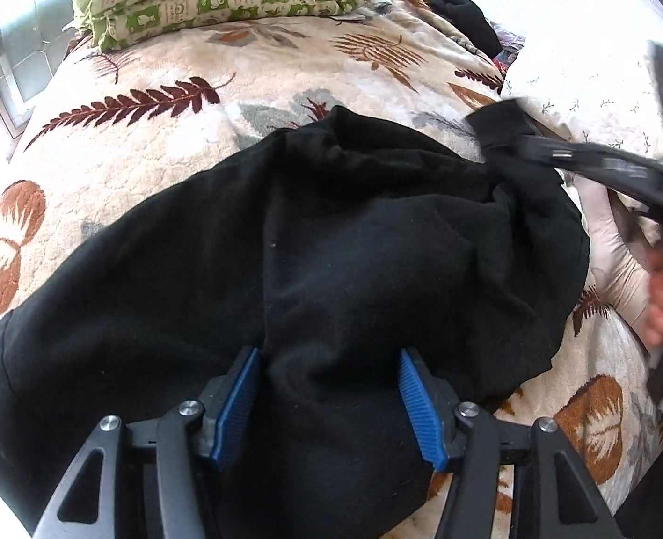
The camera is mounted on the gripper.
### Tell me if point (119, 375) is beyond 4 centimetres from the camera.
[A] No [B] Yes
[B] Yes

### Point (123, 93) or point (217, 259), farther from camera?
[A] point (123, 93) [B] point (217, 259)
[A] point (123, 93)

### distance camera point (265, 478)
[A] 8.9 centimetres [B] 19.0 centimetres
[A] 8.9 centimetres

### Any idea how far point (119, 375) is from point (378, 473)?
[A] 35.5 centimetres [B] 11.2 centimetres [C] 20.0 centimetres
[B] 11.2 centimetres

